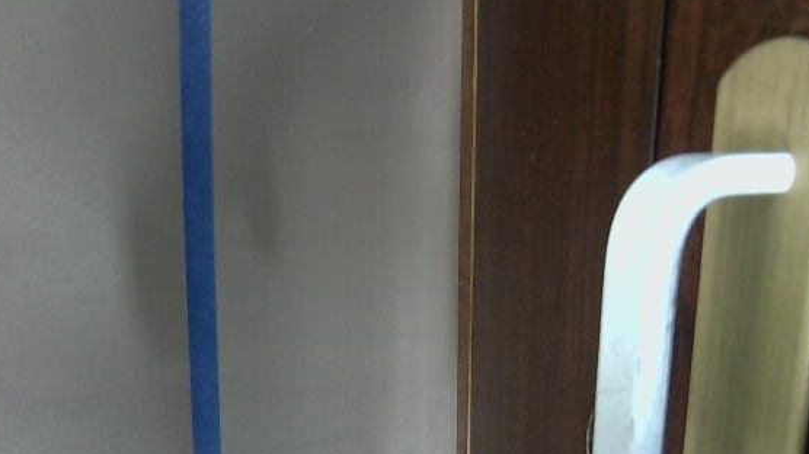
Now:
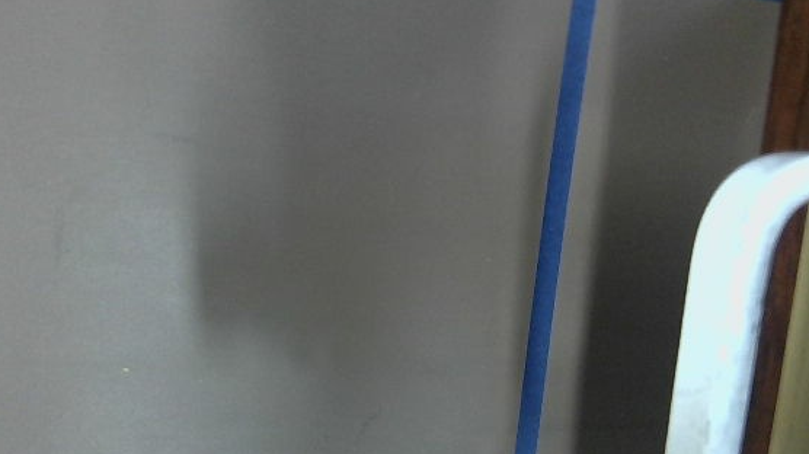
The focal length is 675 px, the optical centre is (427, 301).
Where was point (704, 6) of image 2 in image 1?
out of view
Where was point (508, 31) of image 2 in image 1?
[99, 8]
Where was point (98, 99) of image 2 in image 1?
out of view
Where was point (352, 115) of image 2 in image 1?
out of view
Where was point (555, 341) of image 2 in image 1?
[224, 359]
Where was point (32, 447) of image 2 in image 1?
out of view
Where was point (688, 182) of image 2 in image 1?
[361, 170]
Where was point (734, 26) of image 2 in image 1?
out of view
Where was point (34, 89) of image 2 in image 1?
out of view
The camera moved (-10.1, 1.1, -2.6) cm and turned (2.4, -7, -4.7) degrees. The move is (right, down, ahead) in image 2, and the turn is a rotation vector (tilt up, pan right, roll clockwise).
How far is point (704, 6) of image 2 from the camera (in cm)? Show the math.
Match in image 1: out of view, so can't triangulate
Depth by eye ≈ 27.4 cm
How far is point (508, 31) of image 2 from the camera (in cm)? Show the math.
Match in image 1: (99, 8)
Lens distortion: small
Corrected for the turn = (99, 8) rotated by (-2.4, 7, 4.7) degrees = (222, 33)
Parallax in x = 222 − 508 = -286 px
Pixels from centre = 222 − 427 = -205 px
Depth = (focal length × move right − pixels from centre × move ahead) ÷ parallax = (675 × (-10.1) − (-205) × (-2.6)) ÷ (-286) = (-6817.5 − 533) ÷ (-286) = -7350.5 ÷ (-286) = 25.7 cm
